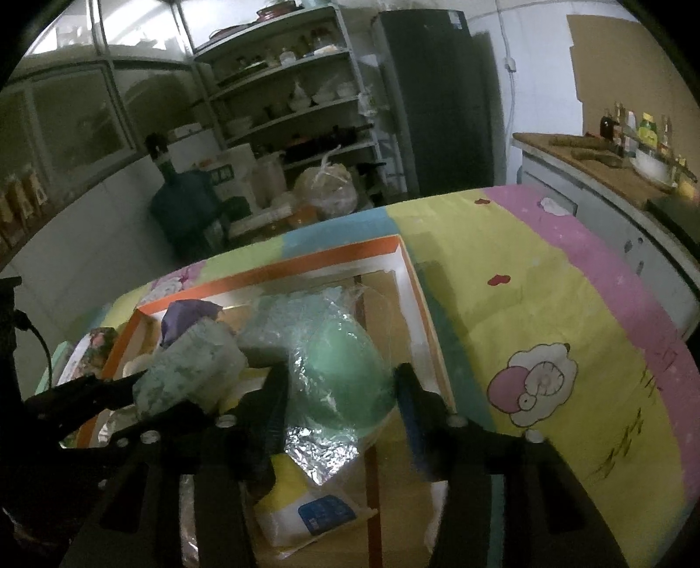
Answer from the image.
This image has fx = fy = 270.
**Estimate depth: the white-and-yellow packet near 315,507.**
It's about 3.3 inches away.

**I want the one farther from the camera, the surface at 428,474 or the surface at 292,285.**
The surface at 292,285, by depth.

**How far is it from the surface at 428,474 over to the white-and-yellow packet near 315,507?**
approx 2.2 inches

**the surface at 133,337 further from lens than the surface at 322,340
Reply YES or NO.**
YES

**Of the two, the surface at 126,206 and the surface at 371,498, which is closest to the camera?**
The surface at 371,498.

